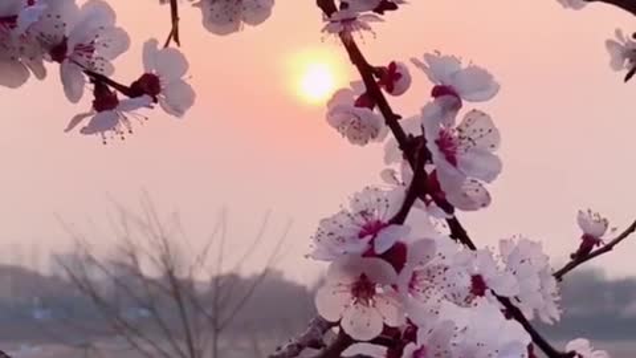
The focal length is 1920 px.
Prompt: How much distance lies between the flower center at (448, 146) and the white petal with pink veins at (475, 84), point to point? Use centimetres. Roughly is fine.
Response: 3 cm.

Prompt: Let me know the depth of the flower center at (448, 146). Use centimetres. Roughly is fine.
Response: 60 cm.

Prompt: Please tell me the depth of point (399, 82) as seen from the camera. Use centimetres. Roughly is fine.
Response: 81 cm.

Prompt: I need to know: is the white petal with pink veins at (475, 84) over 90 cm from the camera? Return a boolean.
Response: False

